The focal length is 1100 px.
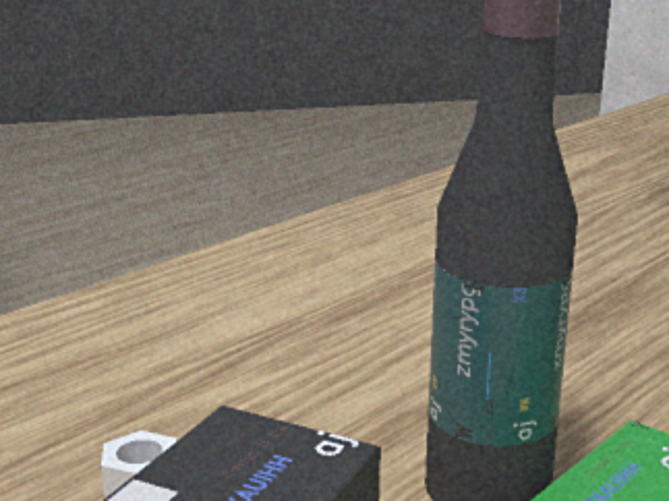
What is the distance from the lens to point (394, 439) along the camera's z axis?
1.808 ft

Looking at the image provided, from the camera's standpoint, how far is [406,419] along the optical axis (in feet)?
1.870

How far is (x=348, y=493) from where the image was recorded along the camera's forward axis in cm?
34.9

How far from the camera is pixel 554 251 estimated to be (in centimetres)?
44.1
